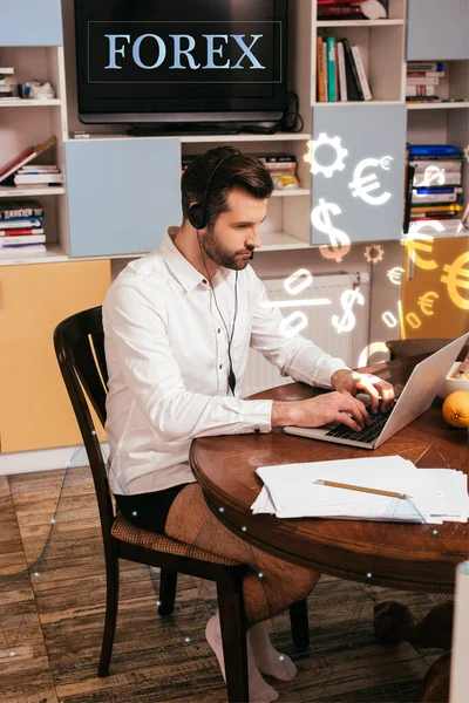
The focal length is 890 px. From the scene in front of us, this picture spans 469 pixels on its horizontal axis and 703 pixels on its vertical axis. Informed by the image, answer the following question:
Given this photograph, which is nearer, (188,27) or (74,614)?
(74,614)

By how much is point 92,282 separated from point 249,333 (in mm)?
1238

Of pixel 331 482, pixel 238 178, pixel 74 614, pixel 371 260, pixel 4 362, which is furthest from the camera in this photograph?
pixel 371 260

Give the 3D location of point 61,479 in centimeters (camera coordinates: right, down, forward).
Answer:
(-61, 45, 314)

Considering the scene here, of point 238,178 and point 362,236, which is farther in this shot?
point 362,236

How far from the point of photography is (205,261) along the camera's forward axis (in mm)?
1843

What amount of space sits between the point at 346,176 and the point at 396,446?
1.94 m

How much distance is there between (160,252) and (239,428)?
0.45 meters

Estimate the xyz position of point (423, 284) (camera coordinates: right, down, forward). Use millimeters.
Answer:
(745, -265, 3510)

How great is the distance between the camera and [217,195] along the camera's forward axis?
173 centimetres

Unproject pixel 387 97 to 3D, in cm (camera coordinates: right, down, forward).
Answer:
(58, -97, 340)

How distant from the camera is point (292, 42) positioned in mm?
3383

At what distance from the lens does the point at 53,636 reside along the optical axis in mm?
2146

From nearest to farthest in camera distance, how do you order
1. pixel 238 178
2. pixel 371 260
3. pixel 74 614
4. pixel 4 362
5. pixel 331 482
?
pixel 331 482, pixel 238 178, pixel 74 614, pixel 4 362, pixel 371 260

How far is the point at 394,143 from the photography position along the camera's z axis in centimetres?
334

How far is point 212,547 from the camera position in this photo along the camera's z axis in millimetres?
1575

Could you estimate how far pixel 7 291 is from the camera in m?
2.99

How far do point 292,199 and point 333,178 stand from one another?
25 cm

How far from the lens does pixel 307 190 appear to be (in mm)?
3318

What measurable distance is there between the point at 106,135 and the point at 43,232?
0.44m

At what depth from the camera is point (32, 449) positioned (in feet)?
10.4

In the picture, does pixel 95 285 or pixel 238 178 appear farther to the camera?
pixel 95 285

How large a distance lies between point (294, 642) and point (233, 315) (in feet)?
2.34
